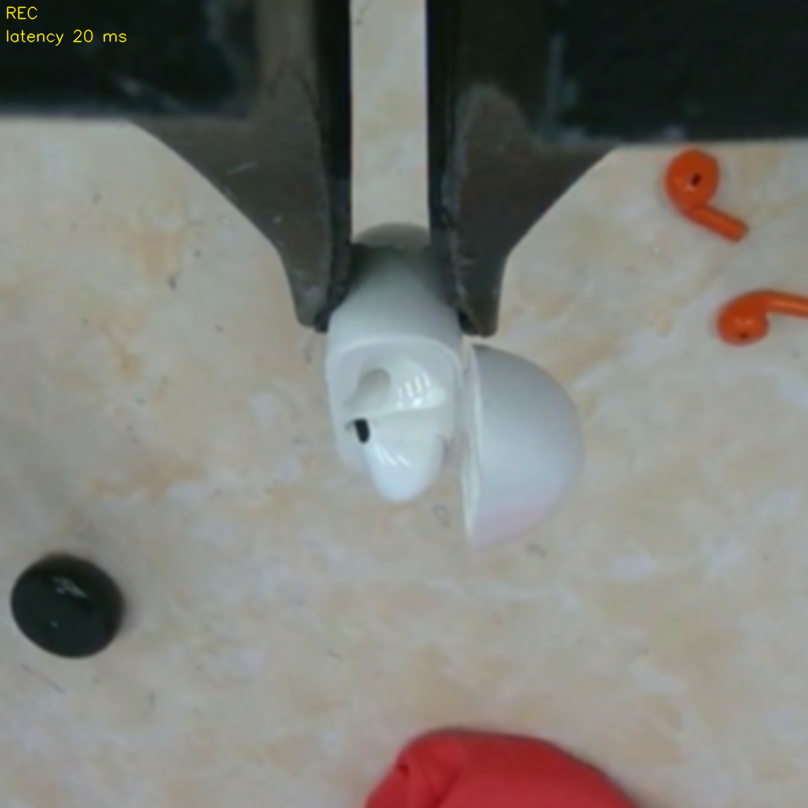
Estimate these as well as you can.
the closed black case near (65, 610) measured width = 0.05 metres.
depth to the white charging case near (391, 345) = 0.13 metres.
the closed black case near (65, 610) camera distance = 0.39 metres.
